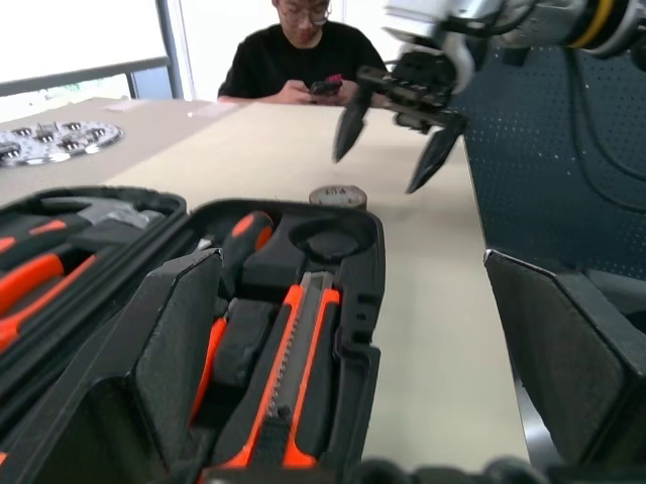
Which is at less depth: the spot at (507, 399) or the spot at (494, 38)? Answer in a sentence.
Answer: The spot at (507, 399) is closer to the camera.
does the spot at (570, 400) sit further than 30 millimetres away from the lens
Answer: Yes.
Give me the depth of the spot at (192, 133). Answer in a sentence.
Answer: It's roughly 577 millimetres from the lens.
